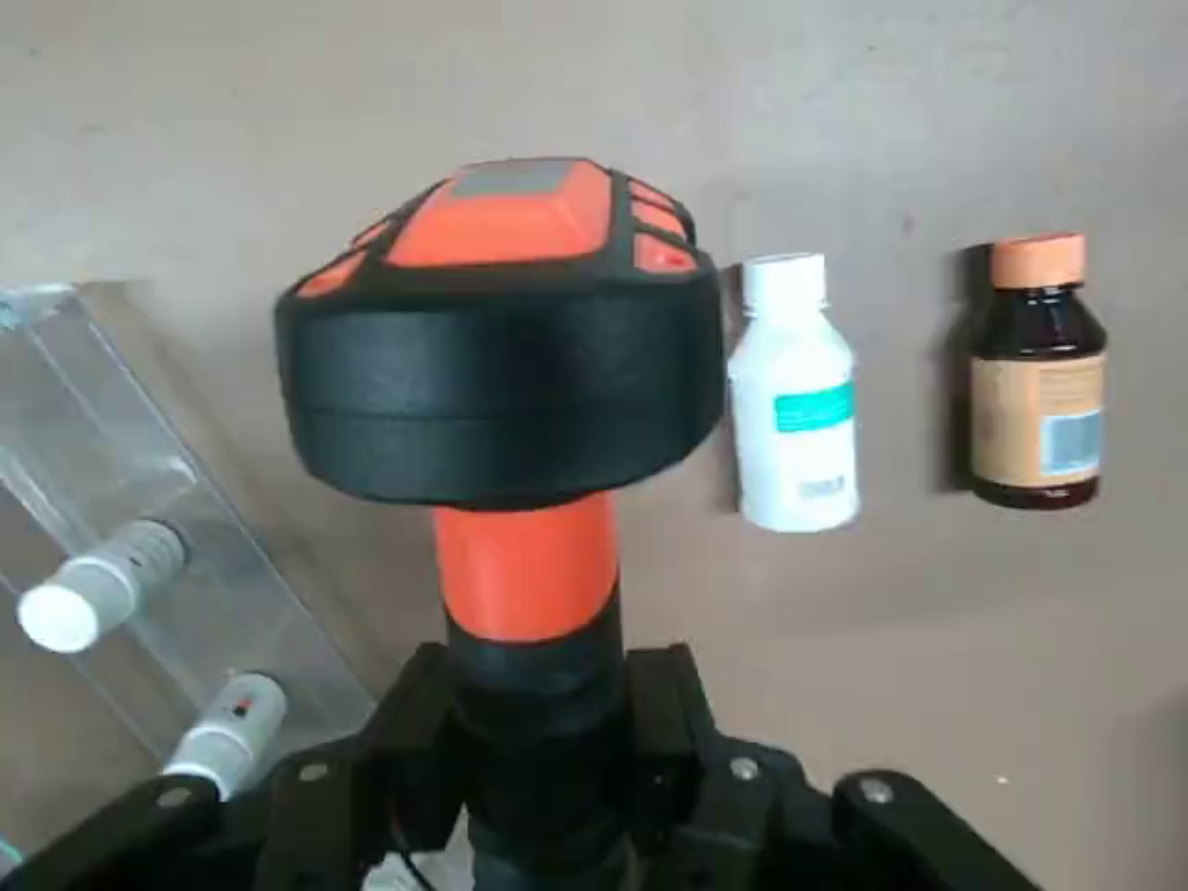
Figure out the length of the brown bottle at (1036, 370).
0.099 m

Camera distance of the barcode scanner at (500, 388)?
0.075 m

